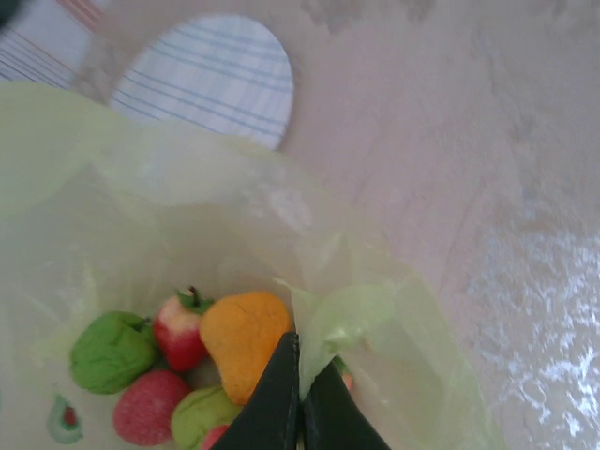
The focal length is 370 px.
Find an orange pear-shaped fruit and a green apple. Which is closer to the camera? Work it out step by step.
Orange pear-shaped fruit: at (245, 342), depth ≈ 26.8 cm
Green apple: at (113, 352), depth ≈ 30.8 cm
Depths: 26.8 < 30.8
Answer: orange pear-shaped fruit
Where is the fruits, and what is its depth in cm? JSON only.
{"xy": [157, 407], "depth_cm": 29.5}
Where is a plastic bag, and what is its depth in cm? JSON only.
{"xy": [394, 320], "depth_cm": 29.3}
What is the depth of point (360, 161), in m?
0.343
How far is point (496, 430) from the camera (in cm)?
25.8
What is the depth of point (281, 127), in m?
0.374
